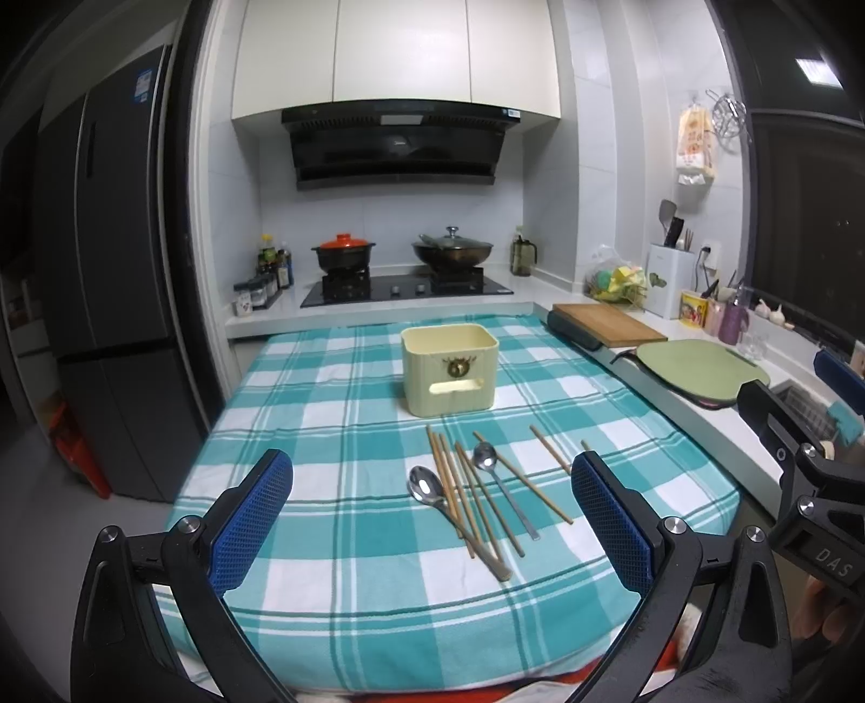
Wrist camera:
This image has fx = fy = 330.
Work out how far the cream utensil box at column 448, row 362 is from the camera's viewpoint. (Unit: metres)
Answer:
0.550 m
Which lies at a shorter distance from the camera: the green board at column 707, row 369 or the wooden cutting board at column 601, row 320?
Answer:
the green board
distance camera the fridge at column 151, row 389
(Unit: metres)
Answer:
0.878 m
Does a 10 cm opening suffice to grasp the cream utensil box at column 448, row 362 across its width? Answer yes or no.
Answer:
no
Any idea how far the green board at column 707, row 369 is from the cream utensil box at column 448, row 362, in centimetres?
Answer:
59.8 cm
